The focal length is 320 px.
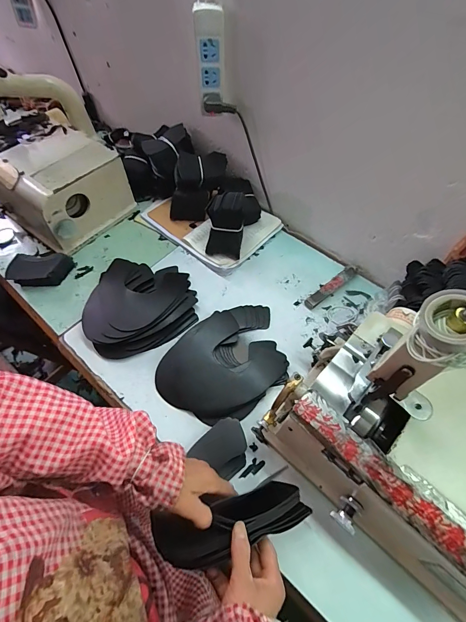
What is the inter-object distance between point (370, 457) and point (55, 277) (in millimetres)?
680

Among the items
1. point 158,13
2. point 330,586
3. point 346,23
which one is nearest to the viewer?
point 330,586

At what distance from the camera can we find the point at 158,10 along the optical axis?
67.6cm

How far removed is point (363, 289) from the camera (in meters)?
0.690

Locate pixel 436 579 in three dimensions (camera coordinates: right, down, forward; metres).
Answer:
(0.259, 0.341, 0.405)

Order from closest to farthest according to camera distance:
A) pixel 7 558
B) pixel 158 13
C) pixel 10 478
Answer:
pixel 7 558 → pixel 10 478 → pixel 158 13

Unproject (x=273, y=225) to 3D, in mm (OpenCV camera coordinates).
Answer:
(98, -209, 777)

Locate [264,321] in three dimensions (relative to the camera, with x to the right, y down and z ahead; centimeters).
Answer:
(6.5, 2.2, 65.1)

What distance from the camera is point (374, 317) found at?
488mm

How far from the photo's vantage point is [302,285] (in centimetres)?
69.9

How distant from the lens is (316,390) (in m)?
0.432

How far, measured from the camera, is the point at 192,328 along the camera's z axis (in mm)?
634

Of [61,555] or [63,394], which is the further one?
[63,394]

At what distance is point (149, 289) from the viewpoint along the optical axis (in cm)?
67.3

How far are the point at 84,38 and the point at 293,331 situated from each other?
0.899 m

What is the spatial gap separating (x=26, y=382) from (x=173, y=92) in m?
0.974

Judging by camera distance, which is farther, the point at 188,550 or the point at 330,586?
the point at 330,586

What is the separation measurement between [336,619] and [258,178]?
78.9cm

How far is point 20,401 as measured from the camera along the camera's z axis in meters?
0.340

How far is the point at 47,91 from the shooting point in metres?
0.698

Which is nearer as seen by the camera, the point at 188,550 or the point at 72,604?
the point at 72,604

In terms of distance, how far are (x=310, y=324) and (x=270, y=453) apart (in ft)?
0.851

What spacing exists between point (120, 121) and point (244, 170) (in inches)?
24.13
